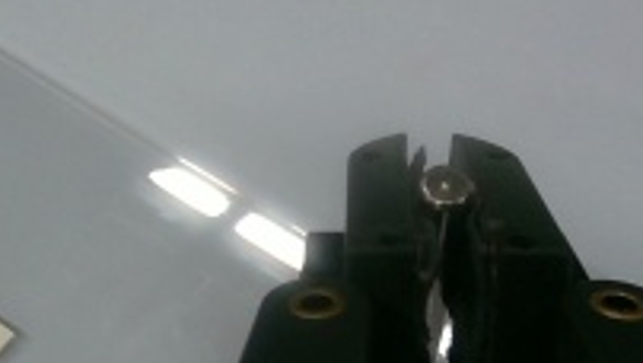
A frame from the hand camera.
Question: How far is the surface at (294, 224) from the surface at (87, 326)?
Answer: 5.0 cm or so.

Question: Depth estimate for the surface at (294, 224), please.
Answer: Maybe 16.2 cm.

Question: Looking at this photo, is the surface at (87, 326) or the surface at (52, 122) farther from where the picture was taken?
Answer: The surface at (52, 122) is the more distant one.

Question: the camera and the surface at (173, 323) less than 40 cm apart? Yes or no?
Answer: yes

